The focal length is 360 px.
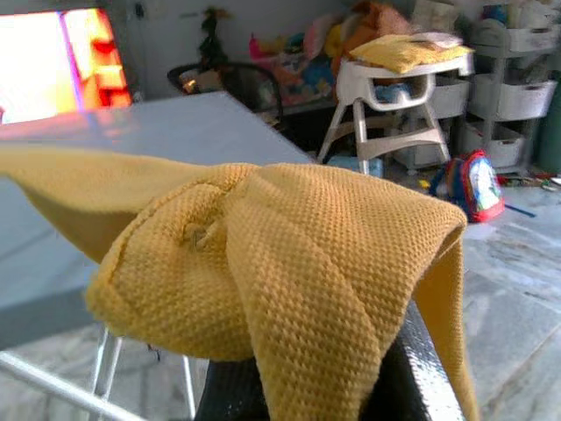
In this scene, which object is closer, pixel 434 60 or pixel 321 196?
pixel 321 196

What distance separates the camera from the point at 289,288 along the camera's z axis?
0.184ft

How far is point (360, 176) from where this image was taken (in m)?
0.08

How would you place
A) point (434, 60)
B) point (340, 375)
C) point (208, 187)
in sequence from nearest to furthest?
point (340, 375)
point (208, 187)
point (434, 60)

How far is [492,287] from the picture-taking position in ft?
3.94

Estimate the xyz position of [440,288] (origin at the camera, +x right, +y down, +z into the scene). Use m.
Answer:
(0.044, 0.022, 0.097)

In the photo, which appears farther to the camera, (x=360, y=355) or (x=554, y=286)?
(x=554, y=286)

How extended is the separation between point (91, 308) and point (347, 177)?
0.06 m

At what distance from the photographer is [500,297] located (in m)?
1.16

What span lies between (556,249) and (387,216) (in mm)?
1644

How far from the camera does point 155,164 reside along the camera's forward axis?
0.406 ft

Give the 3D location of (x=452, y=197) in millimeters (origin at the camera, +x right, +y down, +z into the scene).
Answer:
(768, -39, 1576)

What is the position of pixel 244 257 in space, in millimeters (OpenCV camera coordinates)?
(-6, 9, 60)

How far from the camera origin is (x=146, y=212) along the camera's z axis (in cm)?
7.1

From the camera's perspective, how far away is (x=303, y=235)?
60 mm

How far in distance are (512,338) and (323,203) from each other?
1.22 meters

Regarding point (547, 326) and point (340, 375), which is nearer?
point (340, 375)

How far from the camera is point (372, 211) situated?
0.07m

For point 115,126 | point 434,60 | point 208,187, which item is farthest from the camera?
point 434,60

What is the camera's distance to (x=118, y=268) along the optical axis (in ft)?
0.21

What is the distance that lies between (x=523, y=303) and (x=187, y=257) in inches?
53.83

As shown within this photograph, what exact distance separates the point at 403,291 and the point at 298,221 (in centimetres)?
2.1
